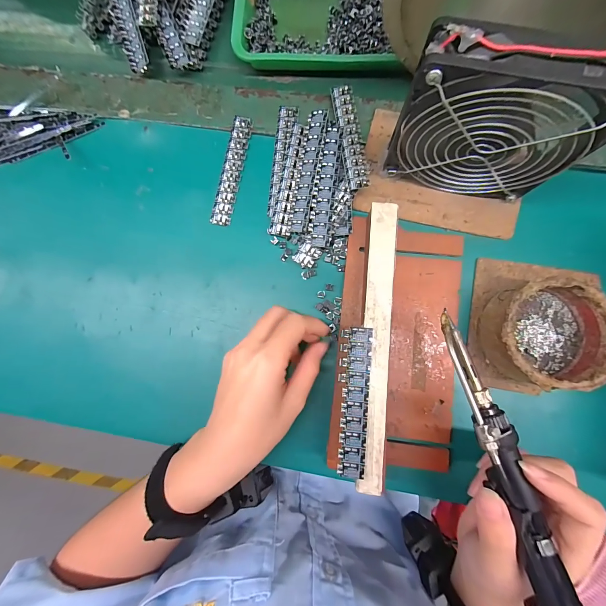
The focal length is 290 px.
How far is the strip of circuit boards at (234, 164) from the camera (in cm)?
28.2
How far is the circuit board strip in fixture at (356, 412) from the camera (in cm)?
21.6
